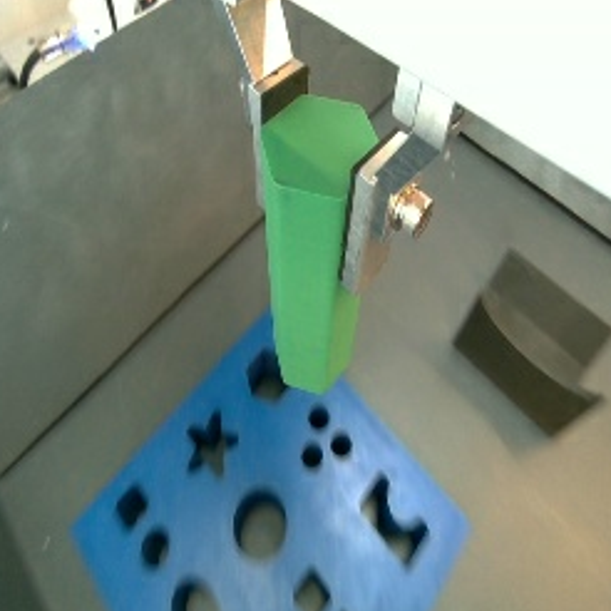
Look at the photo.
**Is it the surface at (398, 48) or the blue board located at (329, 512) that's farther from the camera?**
The more distant is the blue board located at (329, 512).

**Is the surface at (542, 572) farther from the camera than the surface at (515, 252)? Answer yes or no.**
no

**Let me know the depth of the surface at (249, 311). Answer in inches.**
Maybe 17.2 in.

